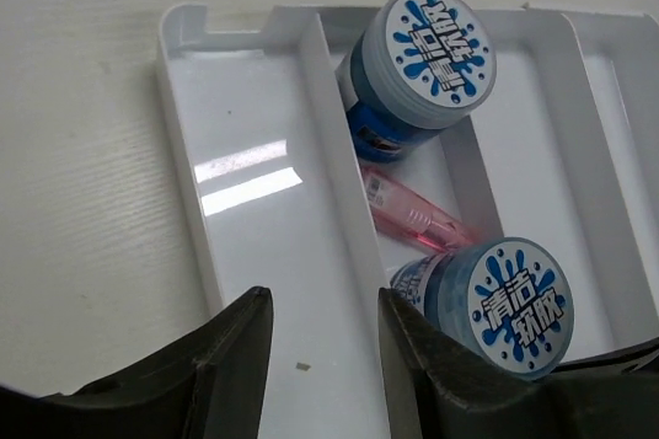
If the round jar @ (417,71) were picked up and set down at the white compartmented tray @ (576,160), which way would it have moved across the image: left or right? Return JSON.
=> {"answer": "right"}
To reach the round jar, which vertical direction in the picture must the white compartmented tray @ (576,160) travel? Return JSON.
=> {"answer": "up"}
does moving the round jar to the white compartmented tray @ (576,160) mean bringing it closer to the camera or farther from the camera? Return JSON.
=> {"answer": "farther"}
